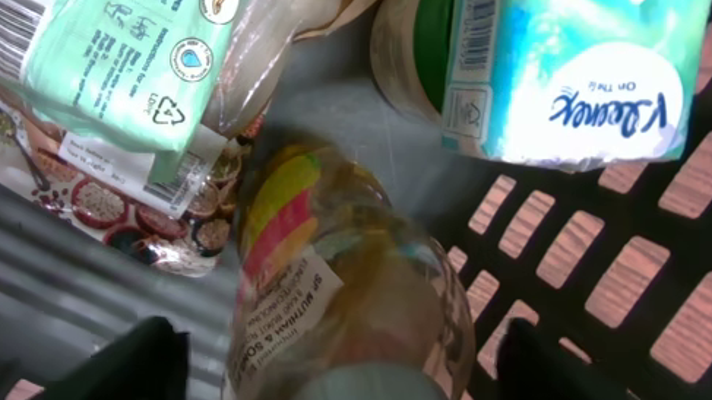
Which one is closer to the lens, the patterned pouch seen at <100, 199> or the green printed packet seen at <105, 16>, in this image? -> green printed packet
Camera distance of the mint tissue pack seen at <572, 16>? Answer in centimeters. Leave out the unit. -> 11.0
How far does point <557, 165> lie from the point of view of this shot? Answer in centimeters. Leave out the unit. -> 12.1
